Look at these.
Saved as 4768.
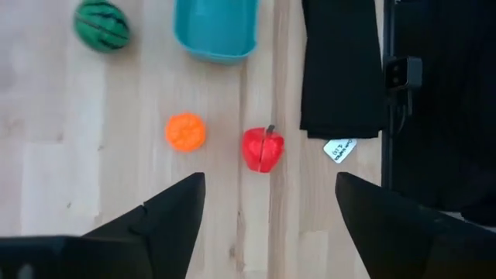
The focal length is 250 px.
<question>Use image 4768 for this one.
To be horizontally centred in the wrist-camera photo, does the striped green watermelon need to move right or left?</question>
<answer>right</answer>
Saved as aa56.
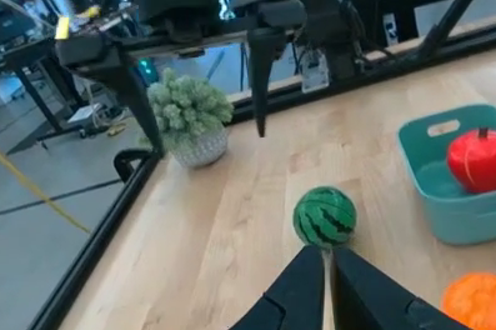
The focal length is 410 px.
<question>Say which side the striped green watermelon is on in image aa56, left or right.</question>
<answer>right</answer>
